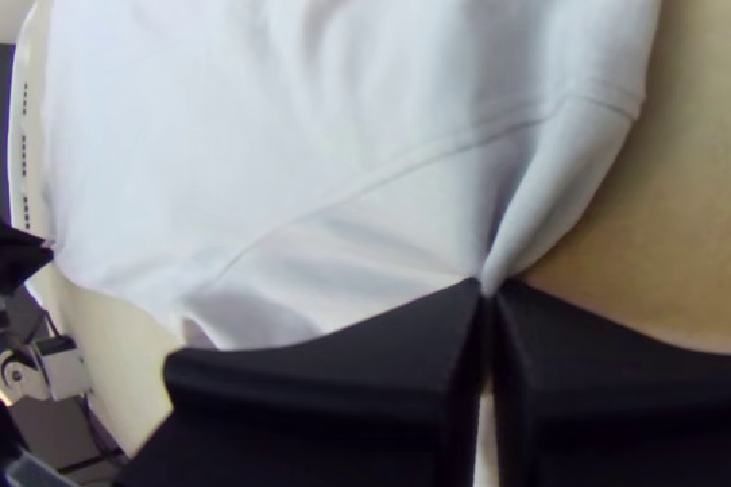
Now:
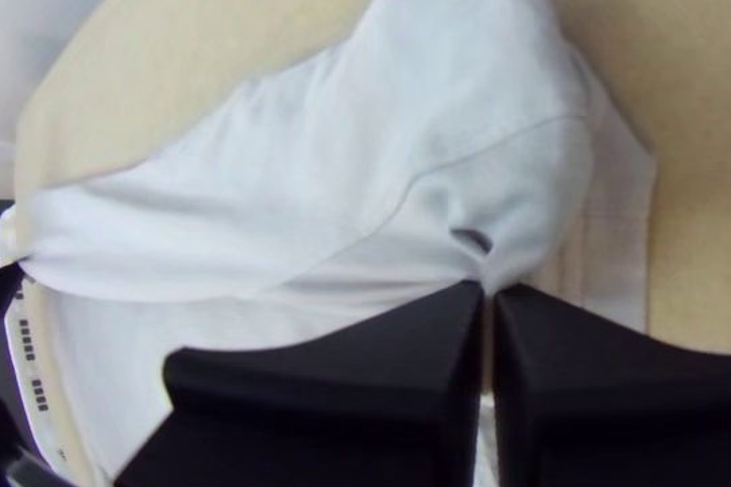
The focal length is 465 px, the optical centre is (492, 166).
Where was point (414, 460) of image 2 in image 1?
on the gripper
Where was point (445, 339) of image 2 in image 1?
on the gripper
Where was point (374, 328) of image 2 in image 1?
on the gripper
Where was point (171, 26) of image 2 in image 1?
out of view
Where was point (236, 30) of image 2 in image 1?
out of view
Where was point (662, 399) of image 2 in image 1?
on the gripper
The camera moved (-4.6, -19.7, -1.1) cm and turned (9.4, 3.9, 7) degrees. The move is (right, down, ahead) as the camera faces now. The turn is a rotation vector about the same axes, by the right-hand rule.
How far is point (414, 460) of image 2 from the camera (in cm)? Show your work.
In image 1: it moves with the camera, so can't triangulate
Estimated depth ≈ 3.6 cm
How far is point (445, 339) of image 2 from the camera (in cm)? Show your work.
In image 1: it moves with the camera, so can't triangulate
Estimated depth ≈ 6.3 cm
